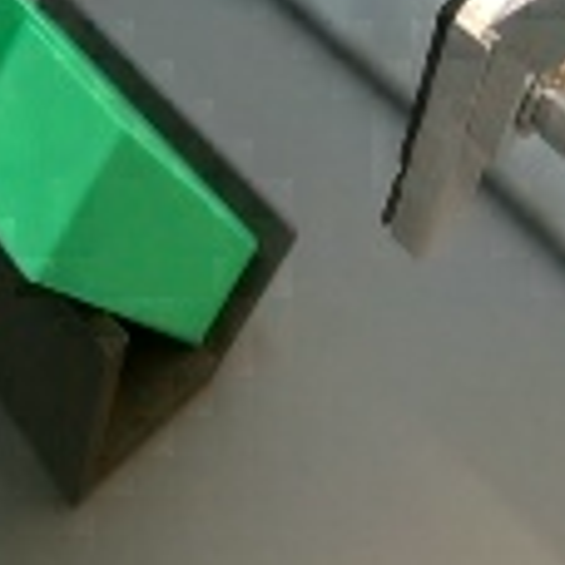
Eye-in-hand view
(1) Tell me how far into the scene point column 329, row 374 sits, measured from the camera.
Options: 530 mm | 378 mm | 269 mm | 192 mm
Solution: 269 mm
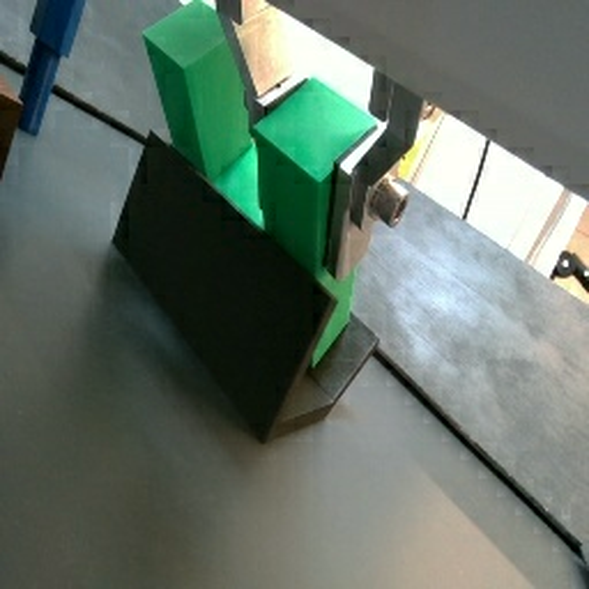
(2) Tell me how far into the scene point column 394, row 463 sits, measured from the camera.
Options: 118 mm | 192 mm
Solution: 192 mm
